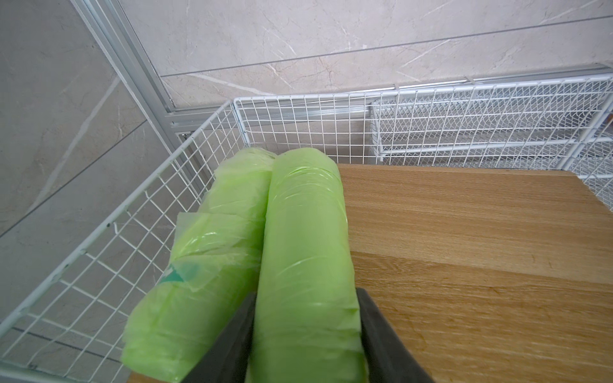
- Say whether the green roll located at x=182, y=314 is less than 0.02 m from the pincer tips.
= no
